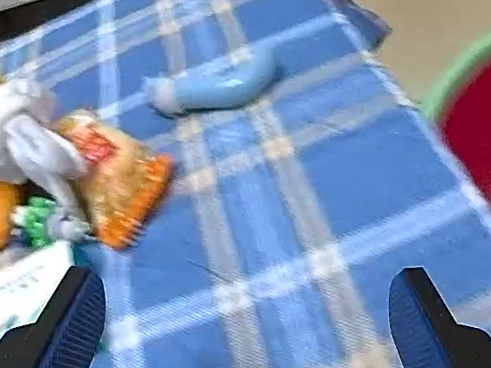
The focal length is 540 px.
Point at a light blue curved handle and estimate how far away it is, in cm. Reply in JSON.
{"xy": [217, 85], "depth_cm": 27.5}
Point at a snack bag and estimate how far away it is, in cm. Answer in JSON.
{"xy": [125, 183], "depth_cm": 24.4}
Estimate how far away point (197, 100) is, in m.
0.280
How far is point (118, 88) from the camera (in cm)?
33.2
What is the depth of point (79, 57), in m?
0.378
